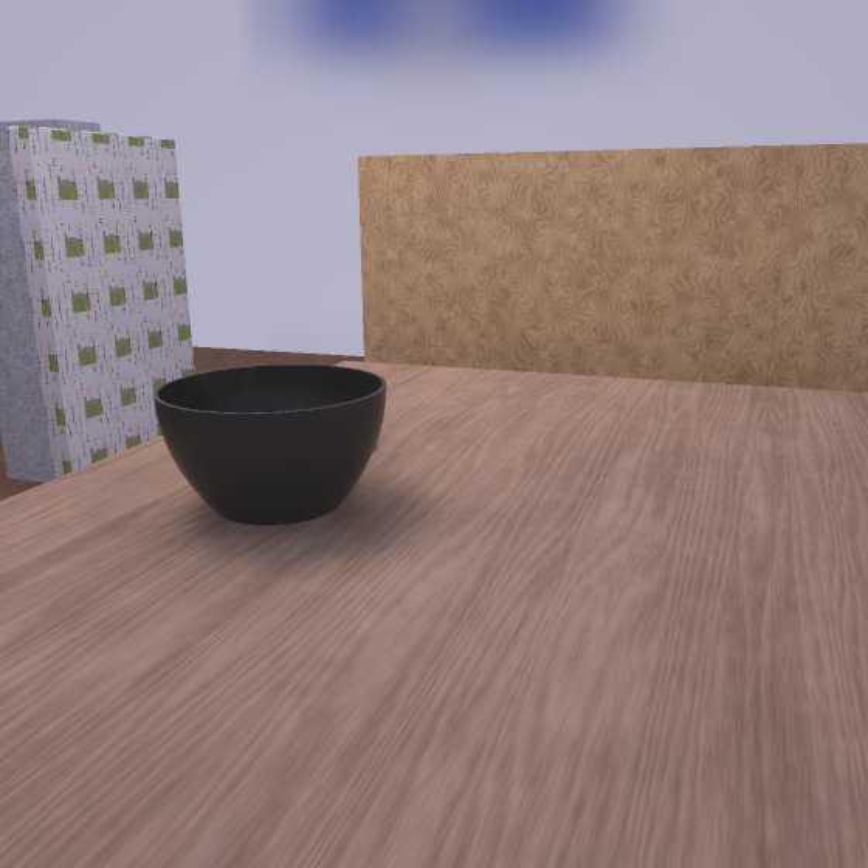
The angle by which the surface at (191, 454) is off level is 74°.
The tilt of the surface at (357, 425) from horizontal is 82°.
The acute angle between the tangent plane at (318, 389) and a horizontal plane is 81°.
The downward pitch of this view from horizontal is 16°.
